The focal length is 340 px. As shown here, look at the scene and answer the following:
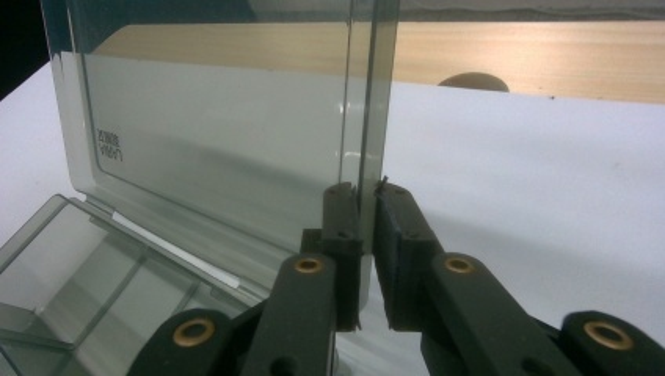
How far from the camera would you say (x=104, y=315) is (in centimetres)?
18.7

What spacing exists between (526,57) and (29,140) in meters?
0.455

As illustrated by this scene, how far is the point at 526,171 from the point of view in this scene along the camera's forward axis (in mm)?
162

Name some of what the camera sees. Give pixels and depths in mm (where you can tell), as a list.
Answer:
- box lid [220, 132]
- wooden strip [508, 47]: 239 mm
- white table cover [551, 174]: 158 mm

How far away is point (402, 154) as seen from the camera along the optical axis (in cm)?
19.1

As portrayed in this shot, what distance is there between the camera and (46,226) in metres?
0.193

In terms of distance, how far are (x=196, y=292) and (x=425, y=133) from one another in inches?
5.94

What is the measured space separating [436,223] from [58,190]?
29.6 cm

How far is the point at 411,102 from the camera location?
0.690 feet

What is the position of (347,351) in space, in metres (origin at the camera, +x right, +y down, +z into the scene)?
(0.007, 0.067, 0.140)

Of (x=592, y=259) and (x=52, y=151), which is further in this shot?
(x=52, y=151)

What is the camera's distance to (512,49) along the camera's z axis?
237 mm

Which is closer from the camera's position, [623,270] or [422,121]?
[623,270]

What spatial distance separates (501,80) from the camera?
8.84 inches

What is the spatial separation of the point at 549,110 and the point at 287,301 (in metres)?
0.179

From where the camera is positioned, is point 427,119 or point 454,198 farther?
point 427,119

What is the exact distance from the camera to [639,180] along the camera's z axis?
14.4 cm

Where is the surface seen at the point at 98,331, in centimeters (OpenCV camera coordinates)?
(-12.6, 7.7, 18.2)
